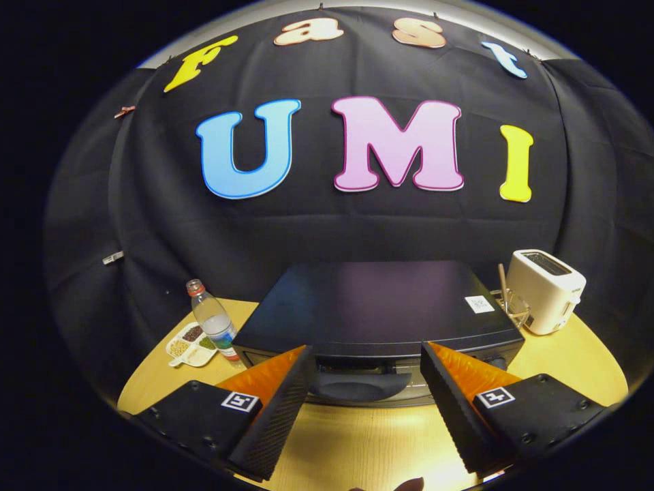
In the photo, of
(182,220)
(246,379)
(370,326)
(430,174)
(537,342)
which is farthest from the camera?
(182,220)

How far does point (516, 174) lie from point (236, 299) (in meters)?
1.065

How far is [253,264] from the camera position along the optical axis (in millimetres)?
668

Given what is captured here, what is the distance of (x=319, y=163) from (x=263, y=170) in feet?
0.510

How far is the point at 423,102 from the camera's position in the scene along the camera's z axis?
0.460 meters

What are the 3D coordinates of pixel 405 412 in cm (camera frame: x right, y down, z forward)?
(10.6, 30.5, 24.2)

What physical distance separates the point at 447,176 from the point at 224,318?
2.164ft

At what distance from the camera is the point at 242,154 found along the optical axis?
556 millimetres

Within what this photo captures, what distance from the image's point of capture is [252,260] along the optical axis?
0.664 metres

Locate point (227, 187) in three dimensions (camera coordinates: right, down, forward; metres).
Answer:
(-0.295, -0.190, 0.590)

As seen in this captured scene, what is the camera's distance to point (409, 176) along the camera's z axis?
546mm

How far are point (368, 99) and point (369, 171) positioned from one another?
245mm

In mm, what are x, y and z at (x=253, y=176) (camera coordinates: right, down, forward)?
(-211, -216, 576)

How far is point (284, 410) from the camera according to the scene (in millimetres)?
73

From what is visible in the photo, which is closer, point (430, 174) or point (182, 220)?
point (430, 174)

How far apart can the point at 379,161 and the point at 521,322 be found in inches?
22.44

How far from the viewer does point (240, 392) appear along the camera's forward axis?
0.257ft

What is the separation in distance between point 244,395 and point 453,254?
0.684m

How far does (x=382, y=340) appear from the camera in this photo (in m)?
0.204

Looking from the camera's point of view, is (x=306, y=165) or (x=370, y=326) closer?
(x=370, y=326)

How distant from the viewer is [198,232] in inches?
25.26

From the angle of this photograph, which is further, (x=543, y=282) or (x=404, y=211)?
(x=404, y=211)

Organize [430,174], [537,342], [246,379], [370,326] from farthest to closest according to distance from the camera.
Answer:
[430,174]
[537,342]
[370,326]
[246,379]
